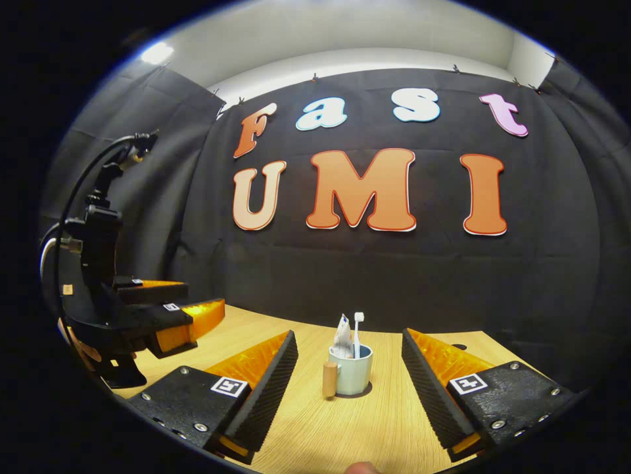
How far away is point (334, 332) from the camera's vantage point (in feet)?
2.062

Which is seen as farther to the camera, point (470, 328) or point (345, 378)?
point (470, 328)

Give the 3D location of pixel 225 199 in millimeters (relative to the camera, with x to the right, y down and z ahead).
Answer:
(-455, -209, 957)

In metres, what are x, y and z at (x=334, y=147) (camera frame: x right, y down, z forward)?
(0.061, -0.377, 0.712)

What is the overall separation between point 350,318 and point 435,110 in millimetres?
942

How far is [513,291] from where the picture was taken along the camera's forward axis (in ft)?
1.378

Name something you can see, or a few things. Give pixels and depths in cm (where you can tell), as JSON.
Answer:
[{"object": "brown handle", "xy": [329, 379], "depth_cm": 24.5}, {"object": "dark round coaster", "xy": [362, 394], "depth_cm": 27.3}, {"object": "toothpaste", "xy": [342, 339], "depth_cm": 29.8}, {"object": "desk", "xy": [344, 428]}]

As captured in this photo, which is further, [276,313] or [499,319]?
[276,313]

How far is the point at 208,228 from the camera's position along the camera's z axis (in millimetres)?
948

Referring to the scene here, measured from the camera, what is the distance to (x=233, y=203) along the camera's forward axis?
92.9 centimetres

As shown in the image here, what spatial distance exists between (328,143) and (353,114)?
0.182 m

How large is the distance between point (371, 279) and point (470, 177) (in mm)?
503

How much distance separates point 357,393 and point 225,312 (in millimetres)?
657

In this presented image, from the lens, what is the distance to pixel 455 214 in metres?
0.524

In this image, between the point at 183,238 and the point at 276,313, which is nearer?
the point at 276,313

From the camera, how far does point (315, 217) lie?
2.374ft

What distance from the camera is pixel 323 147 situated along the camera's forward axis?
733 millimetres

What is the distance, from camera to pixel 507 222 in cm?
43.9
